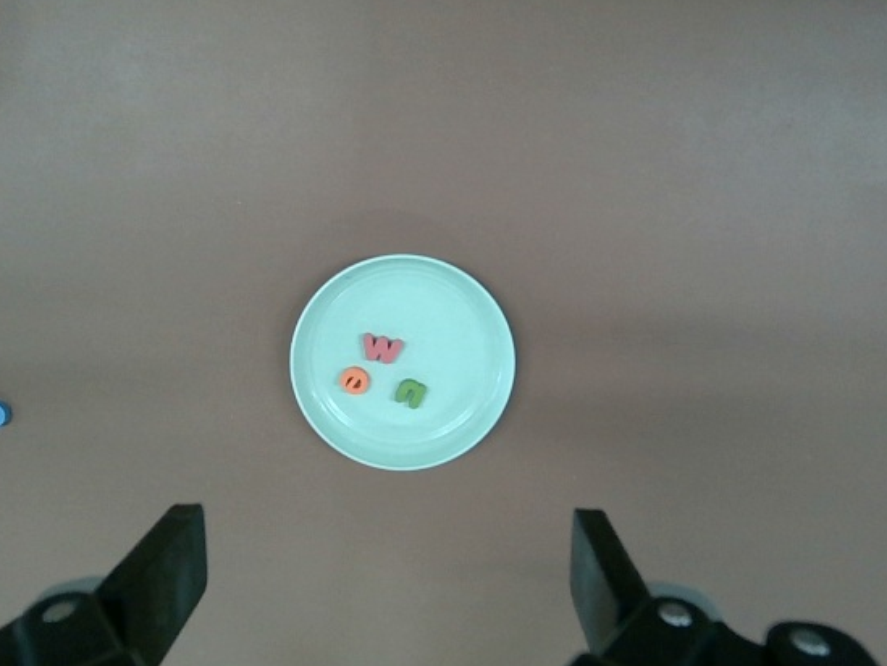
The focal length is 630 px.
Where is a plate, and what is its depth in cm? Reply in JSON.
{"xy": [433, 393], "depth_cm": 58.2}
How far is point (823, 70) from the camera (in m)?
0.540
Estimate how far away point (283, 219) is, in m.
0.554
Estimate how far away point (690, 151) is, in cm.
55.0
